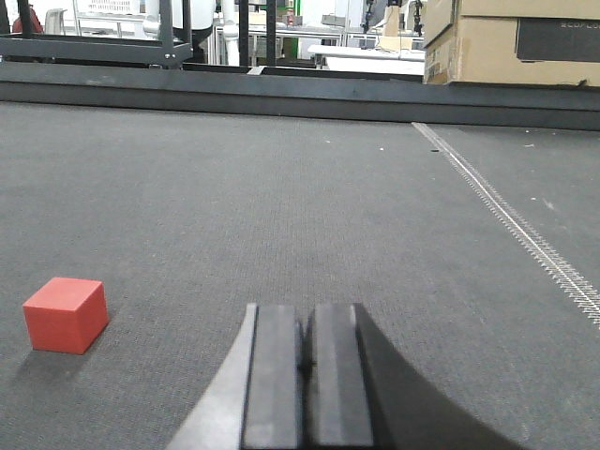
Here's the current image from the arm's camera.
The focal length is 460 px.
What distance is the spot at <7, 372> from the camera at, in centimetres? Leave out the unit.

29

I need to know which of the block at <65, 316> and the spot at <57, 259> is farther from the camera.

spot at <57, 259>

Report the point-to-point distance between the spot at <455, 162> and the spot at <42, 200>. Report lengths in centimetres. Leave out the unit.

58

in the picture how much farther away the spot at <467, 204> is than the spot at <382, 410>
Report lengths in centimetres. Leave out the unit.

50

